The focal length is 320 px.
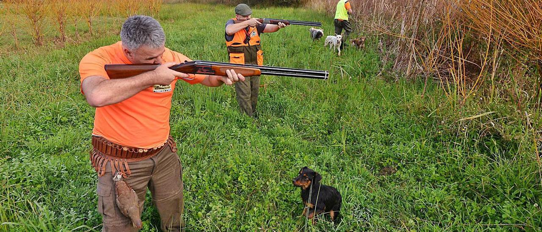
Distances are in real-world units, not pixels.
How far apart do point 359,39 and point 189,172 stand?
646 cm

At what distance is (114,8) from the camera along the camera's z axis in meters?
14.0

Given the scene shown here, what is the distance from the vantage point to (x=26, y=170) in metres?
3.60

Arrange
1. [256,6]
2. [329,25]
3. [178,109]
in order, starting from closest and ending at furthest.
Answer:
[178,109]
[329,25]
[256,6]

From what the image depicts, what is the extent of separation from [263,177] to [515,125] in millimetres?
3196

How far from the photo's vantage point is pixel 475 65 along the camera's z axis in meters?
5.42

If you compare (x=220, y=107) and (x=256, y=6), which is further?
(x=256, y=6)

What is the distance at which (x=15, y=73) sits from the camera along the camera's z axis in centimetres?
663

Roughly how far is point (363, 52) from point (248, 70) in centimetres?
615

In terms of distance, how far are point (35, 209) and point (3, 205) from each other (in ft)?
0.87

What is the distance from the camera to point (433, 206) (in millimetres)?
3422

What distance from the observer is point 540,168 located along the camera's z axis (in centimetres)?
344

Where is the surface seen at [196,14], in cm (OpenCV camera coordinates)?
(-401, -549, 1731)

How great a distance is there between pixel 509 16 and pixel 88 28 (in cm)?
1343

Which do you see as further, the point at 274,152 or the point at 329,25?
the point at 329,25

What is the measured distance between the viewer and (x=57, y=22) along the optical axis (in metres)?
12.5

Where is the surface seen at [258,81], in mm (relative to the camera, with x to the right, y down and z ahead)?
(-211, -597, 5617)

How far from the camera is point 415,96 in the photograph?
5.20 meters

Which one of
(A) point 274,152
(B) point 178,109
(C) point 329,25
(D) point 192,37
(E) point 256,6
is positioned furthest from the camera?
(E) point 256,6

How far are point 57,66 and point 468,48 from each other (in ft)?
26.5

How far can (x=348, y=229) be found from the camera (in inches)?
127

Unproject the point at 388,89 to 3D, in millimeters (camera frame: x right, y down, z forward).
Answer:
(2195, -494, 5996)

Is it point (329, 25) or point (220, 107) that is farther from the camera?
point (329, 25)
